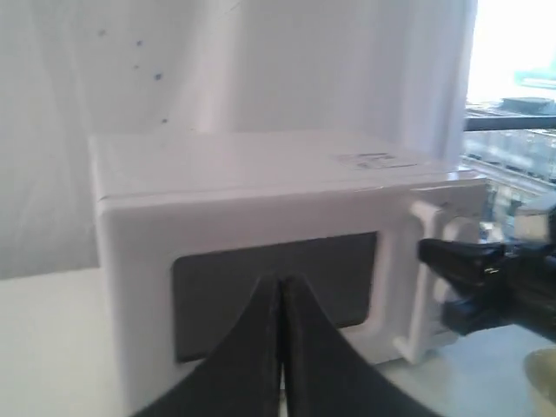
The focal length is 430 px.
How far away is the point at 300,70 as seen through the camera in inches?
30.39

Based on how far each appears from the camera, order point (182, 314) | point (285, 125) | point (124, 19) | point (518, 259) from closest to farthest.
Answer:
point (518, 259) → point (182, 314) → point (124, 19) → point (285, 125)

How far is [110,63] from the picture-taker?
2.207 feet

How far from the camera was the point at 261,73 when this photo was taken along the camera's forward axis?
2.443 feet

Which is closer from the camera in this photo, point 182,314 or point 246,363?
point 246,363

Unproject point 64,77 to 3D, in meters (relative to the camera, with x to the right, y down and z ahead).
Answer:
(-0.323, -0.170, 0.659)

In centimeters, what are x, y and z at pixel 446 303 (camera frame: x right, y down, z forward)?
(12.7, 8.5, 32.2)

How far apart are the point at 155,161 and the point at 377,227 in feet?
0.85

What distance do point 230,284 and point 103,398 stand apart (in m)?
0.21

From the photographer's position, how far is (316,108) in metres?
0.81

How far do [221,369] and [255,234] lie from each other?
0.31 meters

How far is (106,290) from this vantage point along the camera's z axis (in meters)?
0.36

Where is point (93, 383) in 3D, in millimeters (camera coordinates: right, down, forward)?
(-206, 218, 485)

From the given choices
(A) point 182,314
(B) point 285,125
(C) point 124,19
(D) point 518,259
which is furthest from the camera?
(B) point 285,125

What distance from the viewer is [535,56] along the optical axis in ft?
5.49

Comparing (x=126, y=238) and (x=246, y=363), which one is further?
(x=126, y=238)

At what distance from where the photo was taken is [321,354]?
0.251ft

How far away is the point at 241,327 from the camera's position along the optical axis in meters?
0.09

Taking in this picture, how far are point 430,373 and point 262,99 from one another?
0.50 metres

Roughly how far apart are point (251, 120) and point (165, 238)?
0.44 meters

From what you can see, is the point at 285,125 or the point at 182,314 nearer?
the point at 182,314

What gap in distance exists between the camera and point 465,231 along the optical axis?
464 mm
